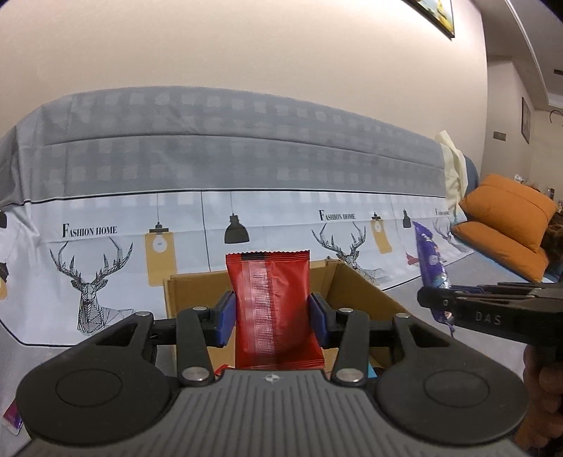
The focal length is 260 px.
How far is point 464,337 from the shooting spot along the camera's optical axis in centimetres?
43.4

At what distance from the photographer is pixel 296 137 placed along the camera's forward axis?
0.672m

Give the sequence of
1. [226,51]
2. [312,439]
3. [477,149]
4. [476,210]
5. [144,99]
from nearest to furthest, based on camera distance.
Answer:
[312,439]
[144,99]
[226,51]
[476,210]
[477,149]

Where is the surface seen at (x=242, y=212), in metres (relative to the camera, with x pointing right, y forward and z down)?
(-0.077, 0.609, -0.055)

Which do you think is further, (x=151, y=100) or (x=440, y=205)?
(x=440, y=205)

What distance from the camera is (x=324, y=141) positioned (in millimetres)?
711

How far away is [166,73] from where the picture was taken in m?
0.597

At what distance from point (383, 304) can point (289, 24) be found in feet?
2.945

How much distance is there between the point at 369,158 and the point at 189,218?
59.6 cm

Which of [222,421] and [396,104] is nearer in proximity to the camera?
[222,421]

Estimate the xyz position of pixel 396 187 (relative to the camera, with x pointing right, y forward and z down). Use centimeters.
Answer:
(43.9, 87.1, -17.3)

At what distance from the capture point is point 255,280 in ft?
0.518

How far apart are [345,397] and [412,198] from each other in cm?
102.3

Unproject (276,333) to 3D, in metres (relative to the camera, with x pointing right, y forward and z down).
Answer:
(0.001, 0.145, 0.057)

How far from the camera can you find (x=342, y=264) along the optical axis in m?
0.439

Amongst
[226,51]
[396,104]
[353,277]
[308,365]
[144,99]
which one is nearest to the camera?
[308,365]

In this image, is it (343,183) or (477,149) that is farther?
(477,149)

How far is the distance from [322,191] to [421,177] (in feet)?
1.736

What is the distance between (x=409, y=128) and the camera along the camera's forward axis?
3.343 ft

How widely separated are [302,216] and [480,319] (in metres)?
0.565

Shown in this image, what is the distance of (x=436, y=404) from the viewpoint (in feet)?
0.141

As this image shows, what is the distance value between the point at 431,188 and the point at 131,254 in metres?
1.121

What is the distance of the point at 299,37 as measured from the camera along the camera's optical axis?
712mm
